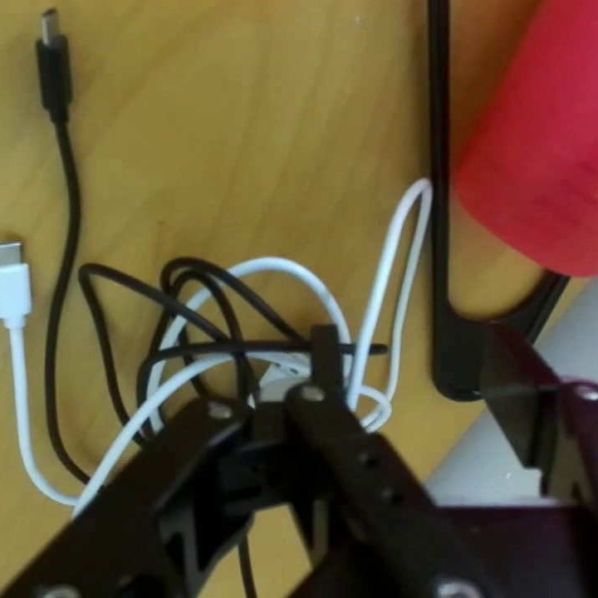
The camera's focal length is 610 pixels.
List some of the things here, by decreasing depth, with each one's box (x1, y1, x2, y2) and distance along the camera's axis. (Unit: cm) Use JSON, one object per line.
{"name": "black plastic frame", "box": [428, 0, 569, 401], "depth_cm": 25.6}
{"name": "black USB cable", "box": [36, 8, 257, 598], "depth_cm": 15.2}

